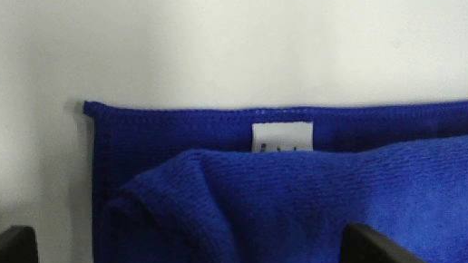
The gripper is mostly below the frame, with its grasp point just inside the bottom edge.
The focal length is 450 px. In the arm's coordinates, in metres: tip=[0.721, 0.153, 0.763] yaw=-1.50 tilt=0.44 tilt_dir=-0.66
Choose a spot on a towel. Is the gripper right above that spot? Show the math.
Towel: pixel (264, 240)
Spot straight below the gripper: (184, 253)
Gap right in the image ≈ 0.023 m
Gap up in the image ≈ 0.002 m
Image right, in the arm's axes = (cos(yaw), sin(yaw)) = (cos(-1.50), sin(-1.50)) = (0.071, -0.997)
Image up, in the arm's axes = (-sin(yaw), cos(yaw)) = (0.997, 0.071)
Move = gap right · image right + gap up · image up = 0.023 · (0.071, -0.997) + 0.002 · (0.997, 0.071) = (0.004, -0.023) m
Goal = tip + move = (0.721, 0.153) + (0.004, -0.023) = (0.725, 0.130) m
Length of the move = √(0.004² + (-0.023)²) = 0.023 m
Lined up (within 0.02 m)? 0.023 ≥ 0.02, so no
